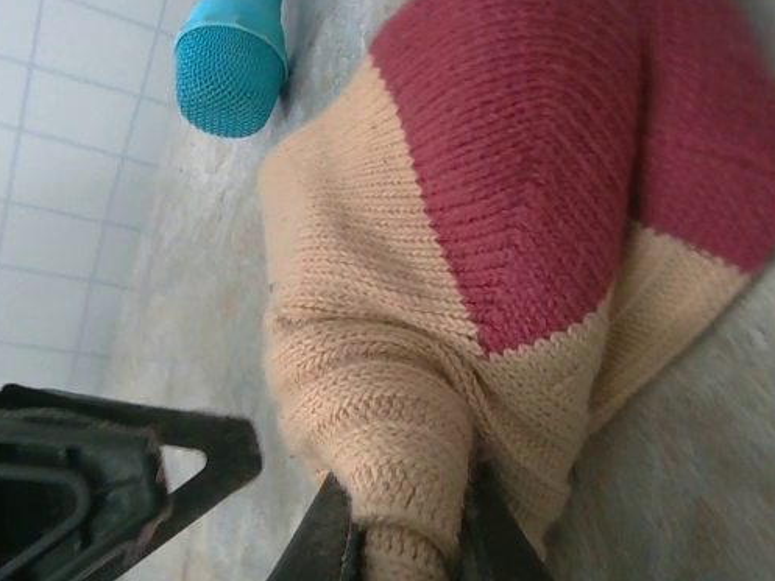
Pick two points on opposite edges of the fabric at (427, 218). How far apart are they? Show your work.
Actual size ≈ 6.7 cm
Endpoints: (308, 126), (643, 384)
Size in pixels = sqrt((643 - 308)^2 + (384 - 126)^2) = 423 px
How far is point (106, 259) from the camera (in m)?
0.644
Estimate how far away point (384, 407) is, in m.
0.079
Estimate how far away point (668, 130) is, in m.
0.080
